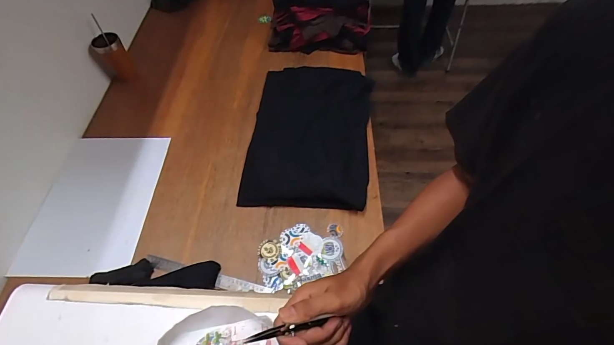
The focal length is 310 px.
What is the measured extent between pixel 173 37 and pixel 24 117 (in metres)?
0.538

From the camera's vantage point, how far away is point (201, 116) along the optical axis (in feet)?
3.292

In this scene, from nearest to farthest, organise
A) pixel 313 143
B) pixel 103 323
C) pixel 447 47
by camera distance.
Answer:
pixel 103 323
pixel 313 143
pixel 447 47

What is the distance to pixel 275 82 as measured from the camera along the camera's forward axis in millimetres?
1049

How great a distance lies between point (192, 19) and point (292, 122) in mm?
636

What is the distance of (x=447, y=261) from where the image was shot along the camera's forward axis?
36.3 cm

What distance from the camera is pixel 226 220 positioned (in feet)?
2.667

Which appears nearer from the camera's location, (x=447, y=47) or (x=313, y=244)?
(x=313, y=244)

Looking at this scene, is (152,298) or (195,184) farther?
(195,184)

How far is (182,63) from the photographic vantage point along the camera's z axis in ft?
3.833

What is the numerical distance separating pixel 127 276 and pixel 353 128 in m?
0.722

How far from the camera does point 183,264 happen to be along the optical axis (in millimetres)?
746

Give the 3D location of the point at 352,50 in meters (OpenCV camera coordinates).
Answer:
(0.167, -0.451, 1.158)

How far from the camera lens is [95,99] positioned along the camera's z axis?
1030 mm

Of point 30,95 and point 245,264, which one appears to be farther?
point 30,95

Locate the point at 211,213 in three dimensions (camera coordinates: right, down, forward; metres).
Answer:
(-0.253, 0.109, 0.828)

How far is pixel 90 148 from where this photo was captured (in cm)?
93.8

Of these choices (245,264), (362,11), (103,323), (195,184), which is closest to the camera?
(103,323)

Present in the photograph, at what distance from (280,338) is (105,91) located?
1.067 m

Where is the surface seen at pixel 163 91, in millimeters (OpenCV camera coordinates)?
(-514, -290, 1122)

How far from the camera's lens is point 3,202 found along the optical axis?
882mm

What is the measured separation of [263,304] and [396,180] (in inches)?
55.17

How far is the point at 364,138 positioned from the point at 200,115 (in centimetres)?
52.7
